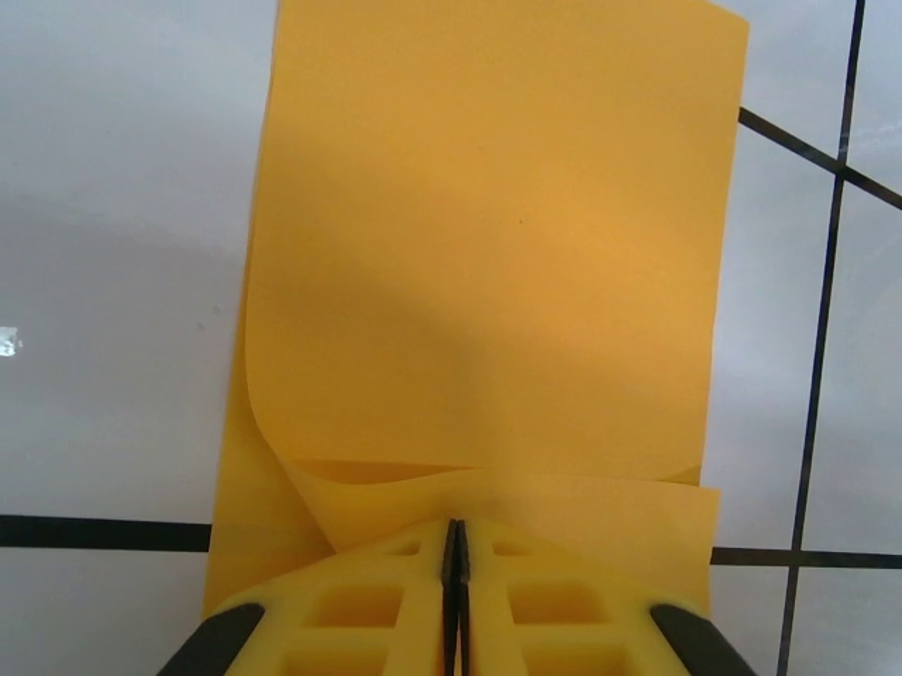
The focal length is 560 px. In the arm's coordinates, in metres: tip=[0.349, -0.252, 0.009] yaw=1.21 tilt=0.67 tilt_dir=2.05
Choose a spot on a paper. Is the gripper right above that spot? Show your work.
Paper: pixel (477, 310)
Spot straight below the gripper: (452, 541)
Error right in the image ≈ 0.004 m
Error up in the image ≈ 0.039 m
Image right, in the arm's axes = (cos(yaw), sin(yaw)) = (cos(1.21), sin(1.21)) = (0.353, 0.936)
Image up, in the arm's axes = (-sin(yaw), cos(yaw)) = (-0.936, 0.353)
Move = error right × image right + error up × image up = 0.004 × (0.353, 0.936) + 0.039 × (-0.936, 0.353) = (-0.035, 0.018) m
New position = tip + move = (0.349, -0.252) + (-0.035, 0.018) = (0.314, -0.234) m
Distance to move = √((-0.035)² + 0.018²) = 0.039 m
Lined up (within 0.02 m)? 0.039 ≥ 0.02, so no
